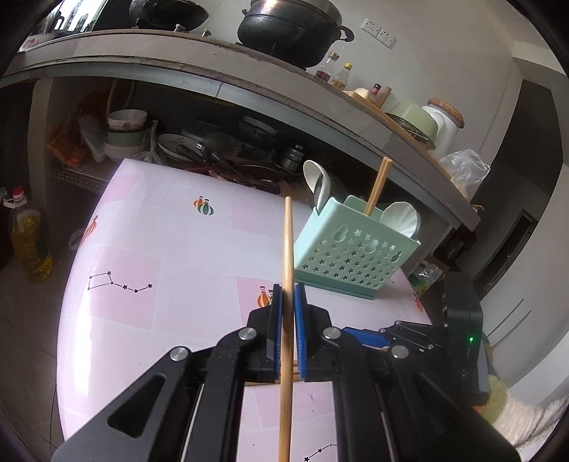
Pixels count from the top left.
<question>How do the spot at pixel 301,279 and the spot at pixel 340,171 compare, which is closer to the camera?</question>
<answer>spot at pixel 301,279</answer>
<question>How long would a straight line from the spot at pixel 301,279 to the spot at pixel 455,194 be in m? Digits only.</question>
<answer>0.590</answer>
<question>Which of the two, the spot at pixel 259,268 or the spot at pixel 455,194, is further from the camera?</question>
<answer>spot at pixel 455,194</answer>
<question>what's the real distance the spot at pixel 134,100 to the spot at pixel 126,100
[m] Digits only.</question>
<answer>0.039</answer>
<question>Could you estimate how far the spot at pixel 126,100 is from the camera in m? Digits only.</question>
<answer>0.644</answer>
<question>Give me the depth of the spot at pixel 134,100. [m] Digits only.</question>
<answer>0.670</answer>
